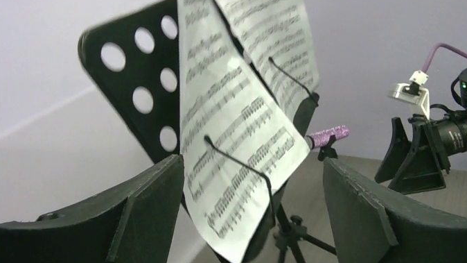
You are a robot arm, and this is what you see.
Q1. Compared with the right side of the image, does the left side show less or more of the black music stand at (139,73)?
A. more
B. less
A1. A

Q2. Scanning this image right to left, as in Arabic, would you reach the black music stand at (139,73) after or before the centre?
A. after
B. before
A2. A

